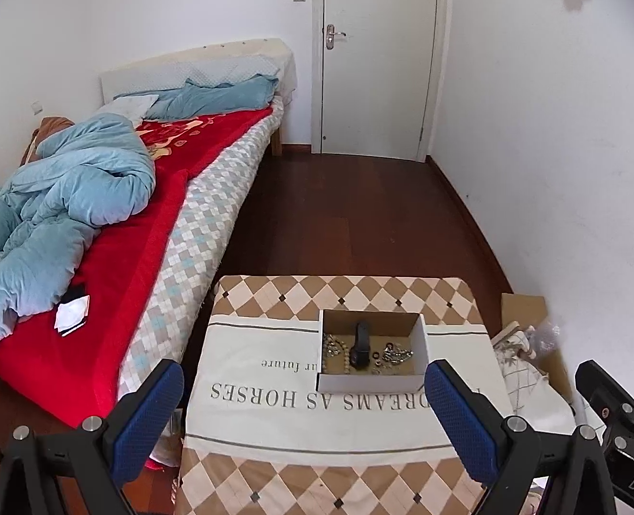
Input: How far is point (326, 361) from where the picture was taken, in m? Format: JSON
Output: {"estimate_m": 0.49}
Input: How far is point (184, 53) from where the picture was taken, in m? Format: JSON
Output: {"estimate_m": 1.62}
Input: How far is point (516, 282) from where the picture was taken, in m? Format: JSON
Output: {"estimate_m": 1.11}
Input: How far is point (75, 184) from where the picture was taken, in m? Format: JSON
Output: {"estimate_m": 0.60}
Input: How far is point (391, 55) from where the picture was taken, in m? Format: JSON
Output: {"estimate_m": 1.71}
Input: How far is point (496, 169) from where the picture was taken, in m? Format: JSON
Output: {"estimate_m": 1.27}
